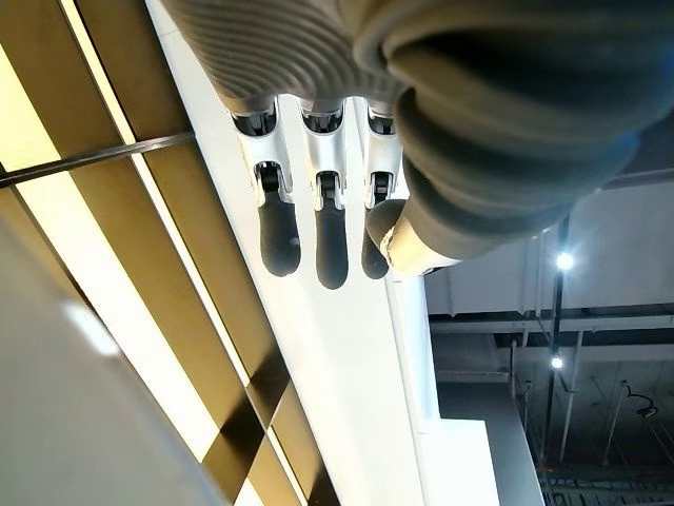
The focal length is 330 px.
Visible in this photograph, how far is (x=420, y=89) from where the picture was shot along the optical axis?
0.201ft

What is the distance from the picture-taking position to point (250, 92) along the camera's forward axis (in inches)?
3.72

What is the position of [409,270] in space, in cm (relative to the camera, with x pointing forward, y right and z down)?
(10.9, 2.1, -0.1)

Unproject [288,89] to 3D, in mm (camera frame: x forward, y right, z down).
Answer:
(93, -16, -51)

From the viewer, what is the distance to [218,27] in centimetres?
7.3

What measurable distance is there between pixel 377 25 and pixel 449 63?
0.046ft

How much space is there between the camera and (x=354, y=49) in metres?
0.067

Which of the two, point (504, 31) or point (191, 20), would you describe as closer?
point (504, 31)

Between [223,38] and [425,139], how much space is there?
5.2 centimetres

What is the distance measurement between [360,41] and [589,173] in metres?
0.049

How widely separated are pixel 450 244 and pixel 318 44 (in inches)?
2.19

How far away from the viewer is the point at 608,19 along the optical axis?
0.146ft

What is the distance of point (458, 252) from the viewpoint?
0.280 feet

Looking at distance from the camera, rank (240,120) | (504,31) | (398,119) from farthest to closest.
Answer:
(240,120) → (398,119) → (504,31)

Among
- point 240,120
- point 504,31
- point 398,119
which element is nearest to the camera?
point 504,31

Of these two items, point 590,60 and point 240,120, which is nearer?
point 590,60

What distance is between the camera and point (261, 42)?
76 mm

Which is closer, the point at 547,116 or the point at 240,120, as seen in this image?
the point at 547,116

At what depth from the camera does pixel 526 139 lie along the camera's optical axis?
57 millimetres

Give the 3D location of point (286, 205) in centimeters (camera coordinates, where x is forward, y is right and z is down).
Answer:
(15.0, -2.6, -3.1)

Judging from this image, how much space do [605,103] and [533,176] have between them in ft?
0.047

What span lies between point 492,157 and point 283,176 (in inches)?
4.08

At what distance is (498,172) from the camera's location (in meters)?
0.062
